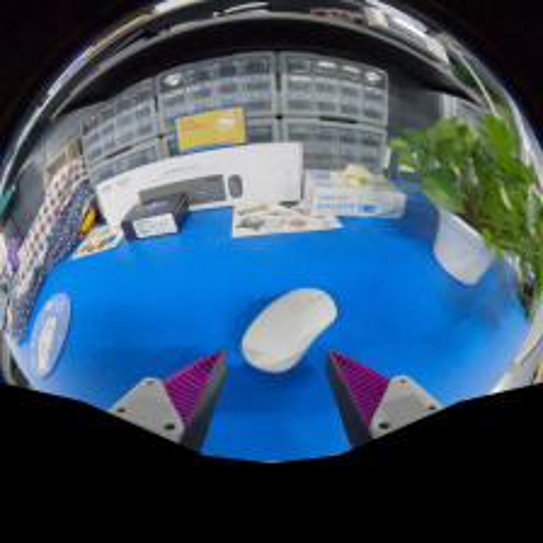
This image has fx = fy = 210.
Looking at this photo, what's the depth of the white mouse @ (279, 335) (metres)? 0.197 metres
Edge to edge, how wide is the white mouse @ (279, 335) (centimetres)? 5.8 centimetres
